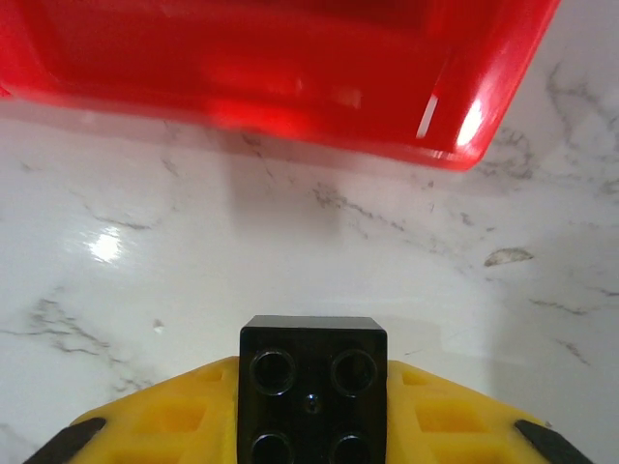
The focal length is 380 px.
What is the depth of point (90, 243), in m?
0.12
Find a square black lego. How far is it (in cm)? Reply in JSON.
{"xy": [312, 372], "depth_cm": 7.5}
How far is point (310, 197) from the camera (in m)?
0.12
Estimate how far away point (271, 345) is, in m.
0.08
